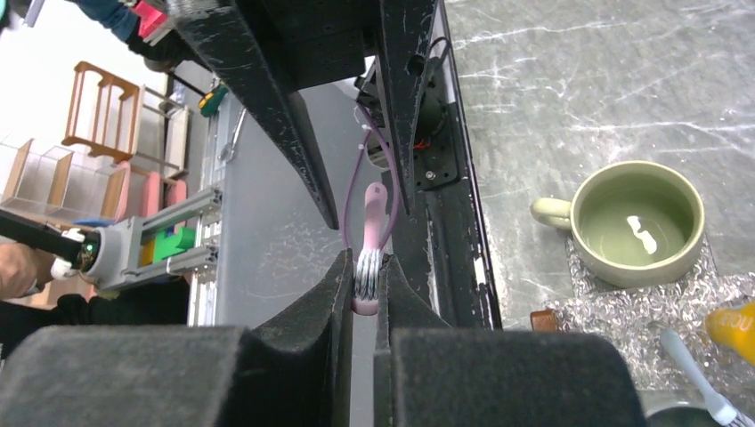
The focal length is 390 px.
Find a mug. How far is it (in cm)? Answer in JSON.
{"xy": [633, 215], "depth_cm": 37.9}
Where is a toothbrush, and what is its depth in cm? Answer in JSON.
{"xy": [722, 409], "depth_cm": 17.8}
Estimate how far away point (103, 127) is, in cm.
223.3
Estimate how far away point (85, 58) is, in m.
2.364
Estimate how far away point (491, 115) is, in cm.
49.8
